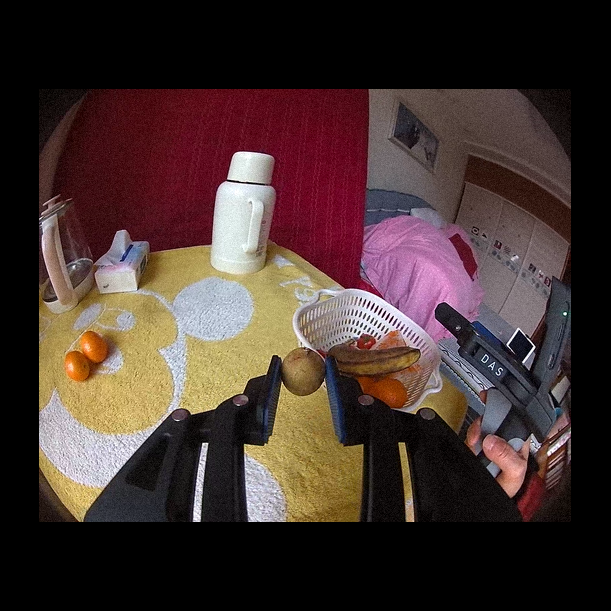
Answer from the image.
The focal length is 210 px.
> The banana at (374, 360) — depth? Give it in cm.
20.4 centimeters, roughly.
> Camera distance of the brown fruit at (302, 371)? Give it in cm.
The depth is 10.7 centimeters.
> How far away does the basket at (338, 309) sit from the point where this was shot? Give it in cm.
Its depth is about 28.8 centimeters.
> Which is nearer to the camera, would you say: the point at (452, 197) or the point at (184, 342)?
The closer one is the point at (184, 342).
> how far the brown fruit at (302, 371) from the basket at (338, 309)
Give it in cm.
Around 19.2 centimeters.
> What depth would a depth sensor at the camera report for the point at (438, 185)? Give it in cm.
It's roughly 201.1 centimeters from the lens.
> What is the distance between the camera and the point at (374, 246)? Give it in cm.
It's roughly 134.1 centimeters from the lens.
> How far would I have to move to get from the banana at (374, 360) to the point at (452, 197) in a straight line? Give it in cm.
Looks like 374.0 centimeters.
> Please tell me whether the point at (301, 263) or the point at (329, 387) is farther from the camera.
the point at (301, 263)
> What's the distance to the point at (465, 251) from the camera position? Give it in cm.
It's about 139.4 centimeters away.
